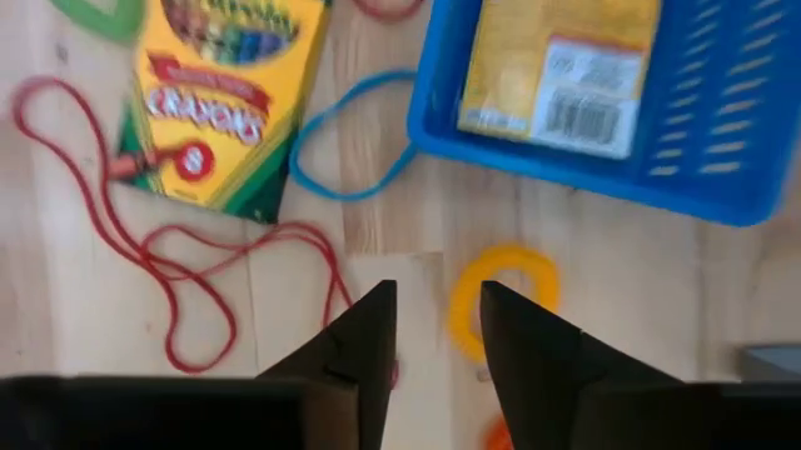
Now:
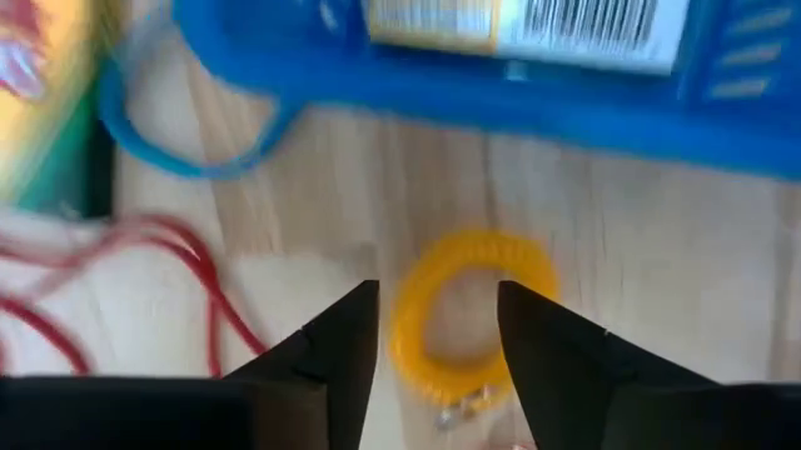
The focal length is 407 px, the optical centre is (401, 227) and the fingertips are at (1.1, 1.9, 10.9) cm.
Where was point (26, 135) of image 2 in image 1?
[242, 167]
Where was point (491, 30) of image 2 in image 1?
[527, 129]
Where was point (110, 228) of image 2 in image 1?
[274, 230]
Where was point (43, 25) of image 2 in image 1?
[268, 107]
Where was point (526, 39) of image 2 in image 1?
[546, 135]
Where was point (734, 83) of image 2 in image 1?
[660, 167]
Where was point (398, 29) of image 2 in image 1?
[474, 124]
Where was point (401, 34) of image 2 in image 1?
[475, 127]
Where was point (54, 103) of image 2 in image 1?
[262, 149]
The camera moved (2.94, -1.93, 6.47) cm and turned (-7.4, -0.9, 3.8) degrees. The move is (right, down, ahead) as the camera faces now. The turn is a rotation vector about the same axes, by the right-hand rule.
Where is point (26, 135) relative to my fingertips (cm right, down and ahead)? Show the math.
In image 1: (242, 167)
Lens distortion: small
With the camera's turn undone = (242, 167) rotated by (7.4, 0.9, -3.8) degrees = (240, 123)
Parallax in x = 240 − 26 = 214 px
Pixels from centre = 240 − 401 = -161 px
Depth = (focal length × move right − pixels from centre × move ahead) / parallax = (407 × 2.94 − (-161) × 6.47) / 214 = (1196.58 − (-1041.67)) / 214 = 2238.25 / 214 = 10.5 cm
Right of the camera = (x − centre x) × depth / focal length = (26 − 401) × 10.5 / 407 = -9.7 cm
Down from the camera = (y − centre y) × depth / focal length = (135 − 227) × 10.5 / 407 = -2.4 cm
Offset = (right, down, depth) − fingertips = (-9.7, -2.4, 10.5) − (1.1, 1.9, 10.9) = (-10.8, -4.3, -0.4) cm
Is that point where the fingertips would close? no
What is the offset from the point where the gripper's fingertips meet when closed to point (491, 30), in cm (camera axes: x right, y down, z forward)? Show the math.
In image 1: (527, 129)
Lens distortion: small
With the camera's turn undone = (527, 129) rotated by (7.4, 0.9, -3.8) degrees = (531, 62)
Parallax in x = 531 − 491 = 40 px
Pixels from centre = 531 − 401 = 130 px
Depth = (focal length × move right − pixels from centre × move ahead) / parallax = (407 × 2.94 − 130 × 6.47) / 40 = (1196.58 − 841.1) / 40 = 355.48 / 40 = 8.9 cm
Right of the camera = (x − centre x) × depth / focal length = (491 − 401) × 8.9 / 407 = 2.0 cm
Down from the camera = (y − centre y) × depth / focal length = (30 − 227) × 8.9 / 407 = -4.3 cm
Offset = (right, down, depth) − fingertips = (2.0, -4.3, 8.9) − (1.1, 1.9, 10.9) = (0.9, -6.2, -2.0) cm
Is that point where the fingertips would close? no
